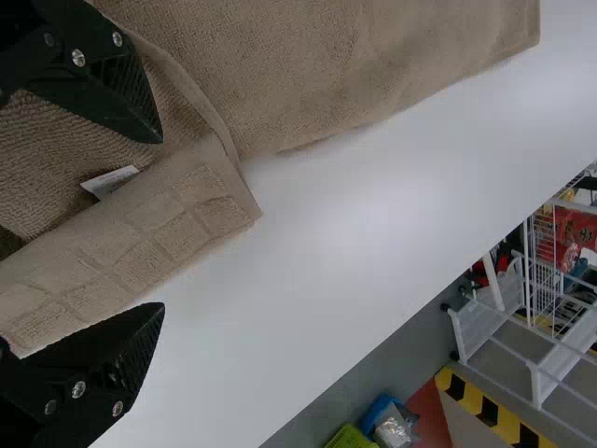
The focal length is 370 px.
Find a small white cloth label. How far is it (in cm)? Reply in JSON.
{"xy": [108, 180], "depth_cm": 20.5}
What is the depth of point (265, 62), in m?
0.24
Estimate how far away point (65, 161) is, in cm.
19.2
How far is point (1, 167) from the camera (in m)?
0.18
